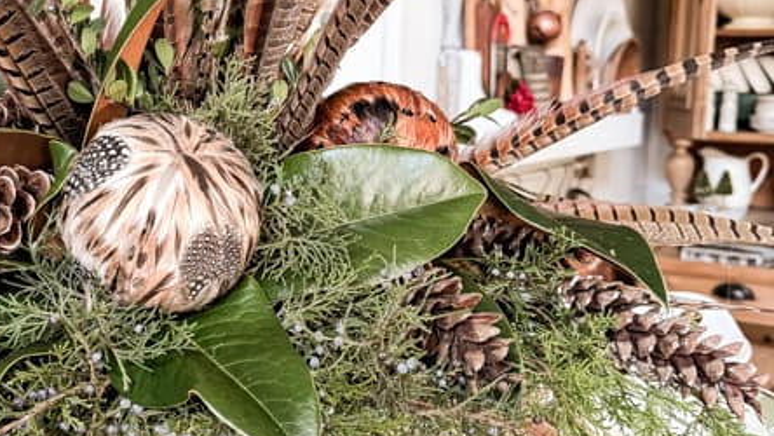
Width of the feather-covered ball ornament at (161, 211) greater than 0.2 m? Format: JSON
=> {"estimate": false}
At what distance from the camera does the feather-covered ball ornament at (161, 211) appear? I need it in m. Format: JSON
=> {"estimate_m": 0.590}
